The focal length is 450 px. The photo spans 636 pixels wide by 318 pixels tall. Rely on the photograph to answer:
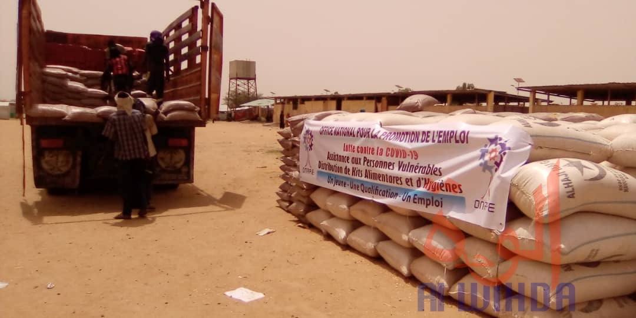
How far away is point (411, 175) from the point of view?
149 inches

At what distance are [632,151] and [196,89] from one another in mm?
5560

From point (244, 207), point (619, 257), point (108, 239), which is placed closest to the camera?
point (619, 257)

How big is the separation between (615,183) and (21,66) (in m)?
6.17

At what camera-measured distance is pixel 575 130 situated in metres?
3.29

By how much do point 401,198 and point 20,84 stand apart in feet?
15.5

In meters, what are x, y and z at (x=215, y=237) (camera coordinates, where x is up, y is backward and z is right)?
(-0.86, -4.97, -1.13)

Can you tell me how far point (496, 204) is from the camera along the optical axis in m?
2.98

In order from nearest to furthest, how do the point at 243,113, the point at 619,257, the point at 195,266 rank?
the point at 619,257 < the point at 195,266 < the point at 243,113

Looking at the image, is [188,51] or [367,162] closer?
[367,162]

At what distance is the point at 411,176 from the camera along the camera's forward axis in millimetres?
3779

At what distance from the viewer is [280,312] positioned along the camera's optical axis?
3.13m

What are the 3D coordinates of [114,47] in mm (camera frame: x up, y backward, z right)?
(1811, -7367, -3302)

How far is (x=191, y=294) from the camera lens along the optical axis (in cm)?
340

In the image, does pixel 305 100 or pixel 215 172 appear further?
pixel 305 100

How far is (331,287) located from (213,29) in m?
4.52

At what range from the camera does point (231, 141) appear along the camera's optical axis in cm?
1709

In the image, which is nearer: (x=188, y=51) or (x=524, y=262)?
(x=524, y=262)

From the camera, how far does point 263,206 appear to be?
657 centimetres

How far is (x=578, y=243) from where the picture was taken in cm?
267

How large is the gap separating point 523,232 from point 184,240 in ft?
11.1

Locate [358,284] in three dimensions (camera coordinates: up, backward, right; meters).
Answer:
(-1.02, -3.70, 0.33)

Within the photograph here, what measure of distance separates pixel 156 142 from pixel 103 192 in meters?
1.47
